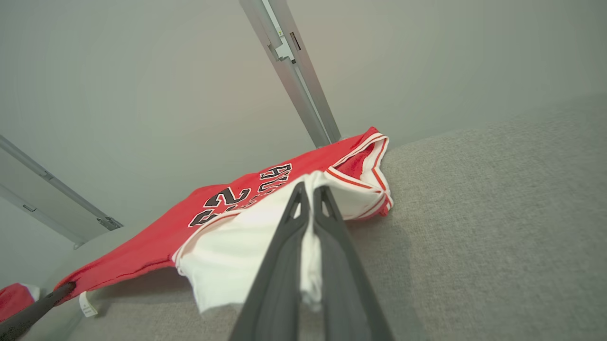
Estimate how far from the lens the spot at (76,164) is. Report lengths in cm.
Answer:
79.6 centimetres.
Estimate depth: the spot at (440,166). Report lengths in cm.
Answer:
25.6 centimetres.
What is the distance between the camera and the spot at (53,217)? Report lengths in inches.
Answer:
37.7 inches.
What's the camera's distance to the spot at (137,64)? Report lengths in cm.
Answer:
53.7 centimetres.
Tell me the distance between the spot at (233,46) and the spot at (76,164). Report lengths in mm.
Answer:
759 millimetres.
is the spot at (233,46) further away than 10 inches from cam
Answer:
Yep.
